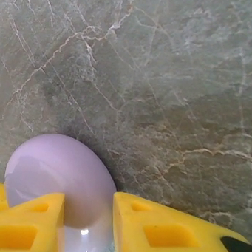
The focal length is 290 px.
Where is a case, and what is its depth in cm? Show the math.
Location: (61, 169)
Edge pixels: (21, 145), (109, 241)
Apparent size = √((109 − 21)² + (241 − 145)²) = 130 px
True size ≈ 4.6 cm
Distance from the camera = focal length × true size / apparent size = 290 × 4.6 / 130 = 10.3 cm
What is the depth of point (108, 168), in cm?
10.5
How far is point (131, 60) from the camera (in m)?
0.088
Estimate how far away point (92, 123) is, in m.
0.105
